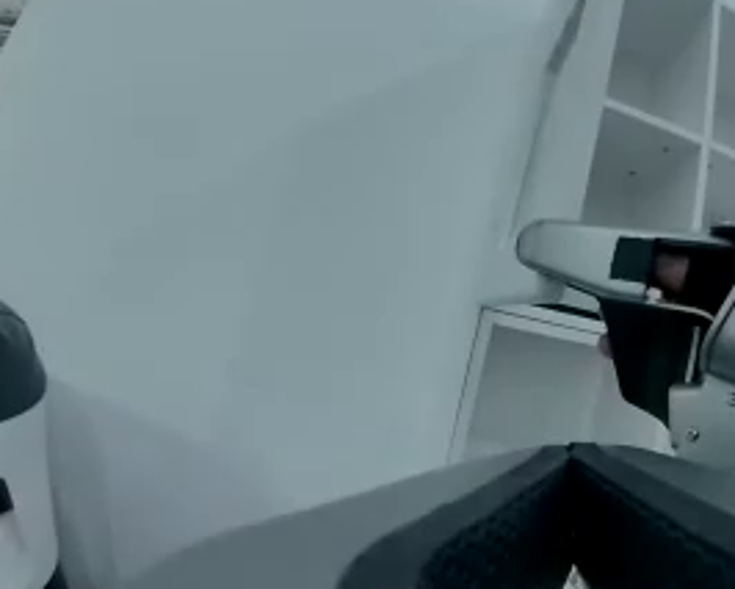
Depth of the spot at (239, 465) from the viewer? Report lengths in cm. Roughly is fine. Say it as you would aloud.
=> Seventy-eight centimetres.
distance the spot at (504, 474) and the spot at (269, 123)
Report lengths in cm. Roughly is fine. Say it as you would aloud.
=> Eighty-one centimetres.
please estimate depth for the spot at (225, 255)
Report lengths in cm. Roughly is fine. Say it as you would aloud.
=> Seventy-nine centimetres.
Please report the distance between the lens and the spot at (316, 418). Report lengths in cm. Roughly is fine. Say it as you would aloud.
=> Seventy-six centimetres.
